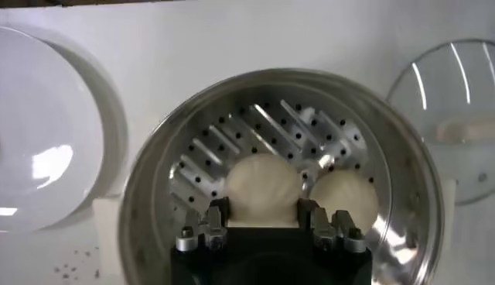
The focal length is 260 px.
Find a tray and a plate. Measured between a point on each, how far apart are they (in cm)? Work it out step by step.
Tray: at (267, 128), depth ≈ 28.6 cm
Plate: at (39, 148), depth ≈ 41.8 cm
Offset across the image ≈ 36.7 cm
Depth offset = 41.8 − 28.6 = 13.2 cm
Straight-line distance = √(offset across the image² + depth offset²) = √(36.7² + 13.2²) = 39.0 cm
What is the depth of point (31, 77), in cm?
39.7
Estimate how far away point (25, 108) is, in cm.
40.7
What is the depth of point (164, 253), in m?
0.295
